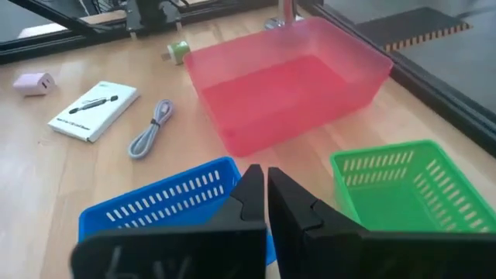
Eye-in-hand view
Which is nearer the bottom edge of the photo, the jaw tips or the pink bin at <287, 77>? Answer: the jaw tips
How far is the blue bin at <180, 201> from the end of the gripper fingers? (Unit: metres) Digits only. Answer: 0.19
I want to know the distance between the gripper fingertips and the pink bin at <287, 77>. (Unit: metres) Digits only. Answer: 0.36
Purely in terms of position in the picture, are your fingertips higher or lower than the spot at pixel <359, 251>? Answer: higher
